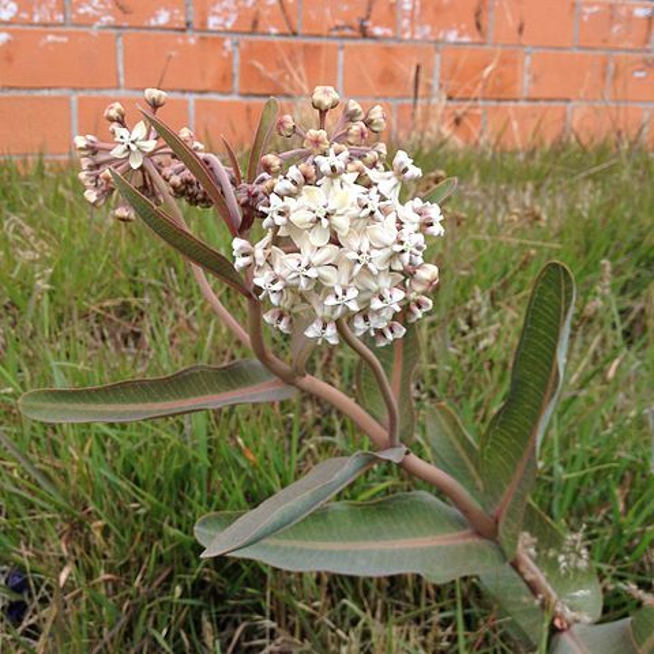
Estimate, in the real 3D scene, the distance from the green stem at pixel (x=378, y=376) to the green leaf at pixel (x=372, y=541).
(1) 248 mm
(2) 406 mm
(3) 92 mm
(4) 151 mm
3
Estimate, in the real 3D scene, the distance from the white flower cluster at pixel (x=345, y=251) to point (x=278, y=386).
(1) 180 mm
(2) 29 mm
(3) 53 mm
(4) 98 mm
4
Estimate, in the real 3D scene, the distance from the white flower at pixel (x=132, y=143) to point (x=374, y=271).
(1) 208 mm
(2) 108 mm
2
